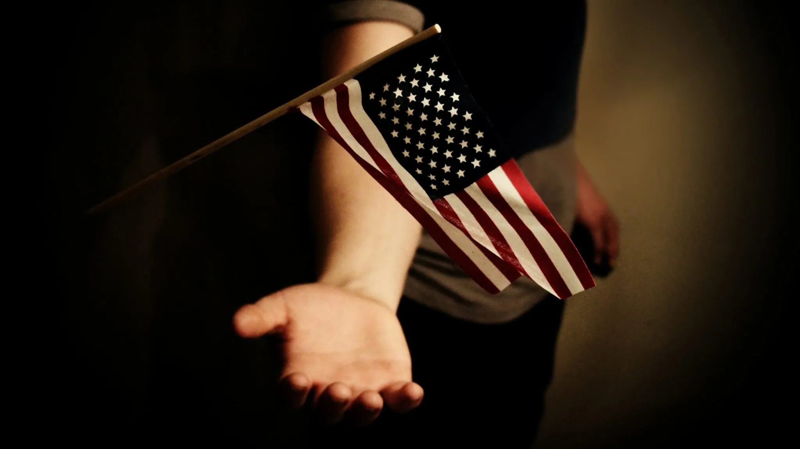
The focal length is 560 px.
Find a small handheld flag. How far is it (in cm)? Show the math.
Location: (430, 164)
Edge pixels: (306, 93), (590, 277)
Apparent span = sqrt((590 - 306)^2 + (277 - 93)^2) = 338 px
Actual span: about 21.8 cm
Distance = focal length * actual span / apparent span = 560 * 21.8 / 338 = 36.1 cm
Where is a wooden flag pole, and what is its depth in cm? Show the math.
Location: (261, 121)
Edge pixels: (86, 212), (439, 27)
Apparent span = sqrt((439 - 86)^2 + (212 - 27)^2) = 399 px
Actual span: about 25.6 cm
Distance = focal length * actual span / apparent span = 560 * 25.6 / 399 = 35.9 cm
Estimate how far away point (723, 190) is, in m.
0.539
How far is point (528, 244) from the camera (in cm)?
37.2
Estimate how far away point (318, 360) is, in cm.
37.5
